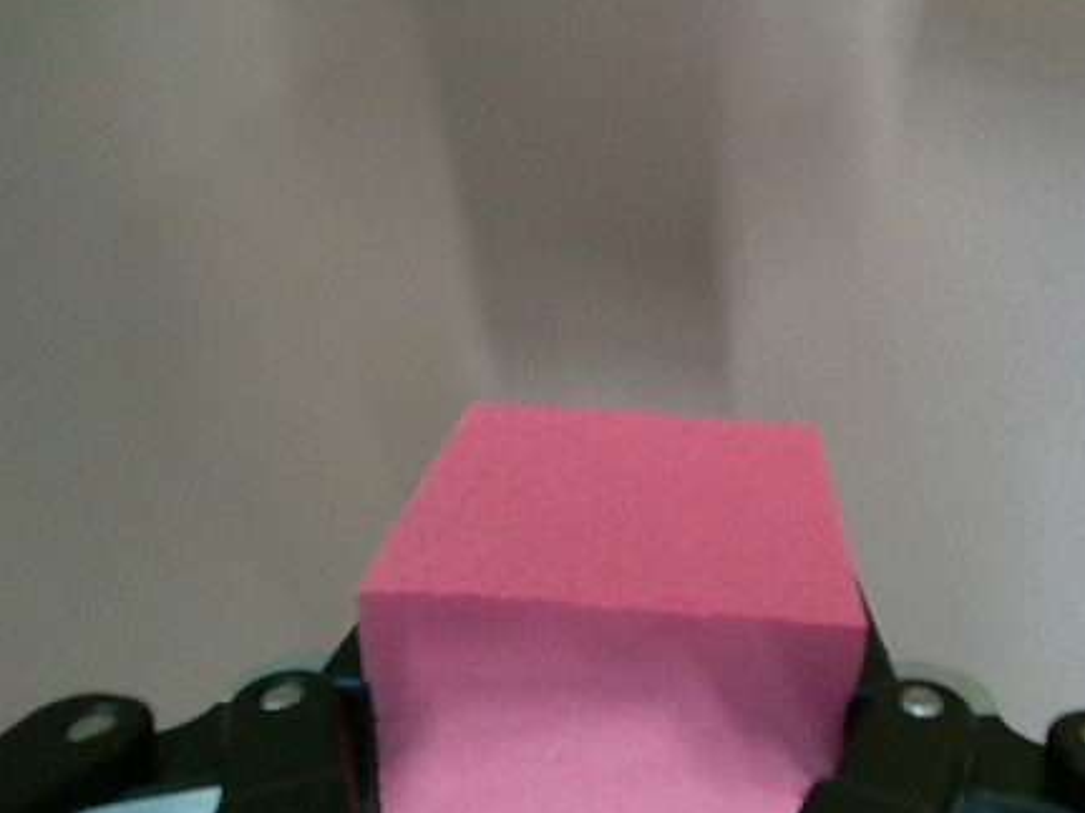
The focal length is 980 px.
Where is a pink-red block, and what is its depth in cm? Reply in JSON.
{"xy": [612, 622], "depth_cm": 11.2}
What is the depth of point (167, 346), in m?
0.303
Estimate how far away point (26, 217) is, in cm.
30.5
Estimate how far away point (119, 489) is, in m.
0.320
